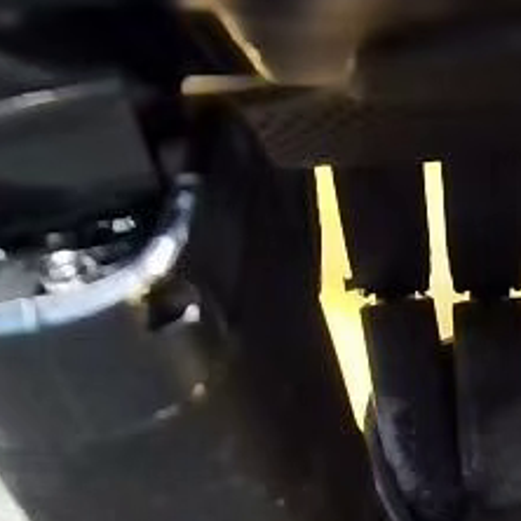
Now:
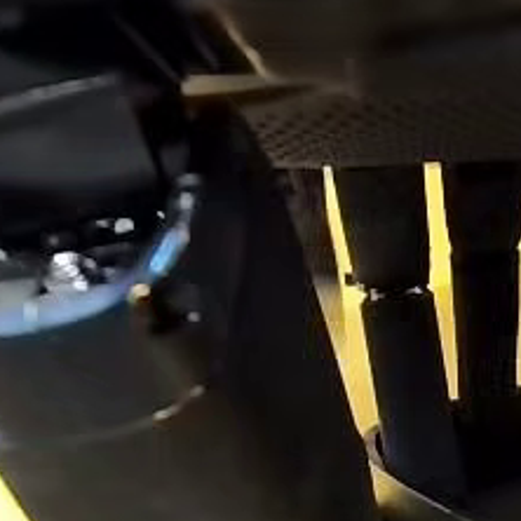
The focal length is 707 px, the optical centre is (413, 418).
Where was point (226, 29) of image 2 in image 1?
on the gripper
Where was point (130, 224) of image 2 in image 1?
on the gripper
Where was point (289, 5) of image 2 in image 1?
on the gripper
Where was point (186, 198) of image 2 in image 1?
on the gripper
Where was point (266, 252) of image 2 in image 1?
on the gripper
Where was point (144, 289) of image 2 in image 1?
on the gripper
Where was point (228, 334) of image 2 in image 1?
on the gripper
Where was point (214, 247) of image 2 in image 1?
on the gripper
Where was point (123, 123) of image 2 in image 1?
on the gripper
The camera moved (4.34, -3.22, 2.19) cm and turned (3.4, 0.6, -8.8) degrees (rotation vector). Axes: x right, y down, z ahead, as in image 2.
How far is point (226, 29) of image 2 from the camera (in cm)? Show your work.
In image 1: it moves with the camera, so can't triangulate
Depth by eye ≈ 5.1 cm
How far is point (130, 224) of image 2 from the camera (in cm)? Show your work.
In image 1: it moves with the camera, so can't triangulate
Depth by eye ≈ 5.7 cm
